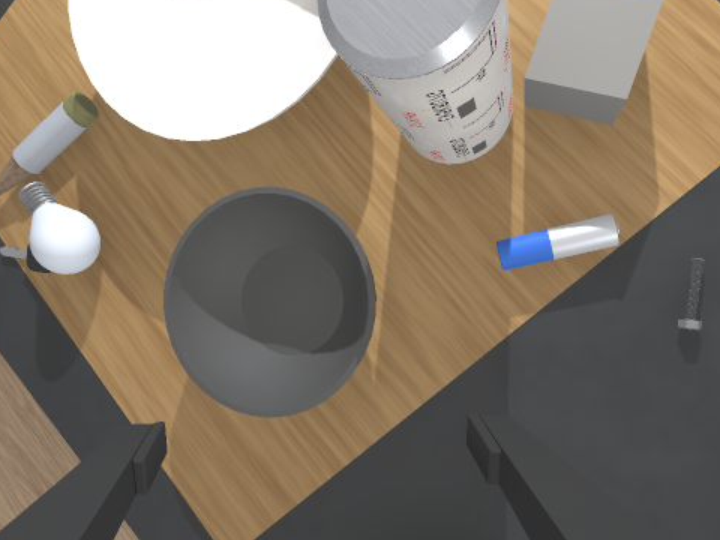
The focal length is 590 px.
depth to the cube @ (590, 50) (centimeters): 24.4
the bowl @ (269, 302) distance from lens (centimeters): 31.6
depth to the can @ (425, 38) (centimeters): 16.6
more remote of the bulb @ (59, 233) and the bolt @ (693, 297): bulb
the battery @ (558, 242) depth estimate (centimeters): 26.9
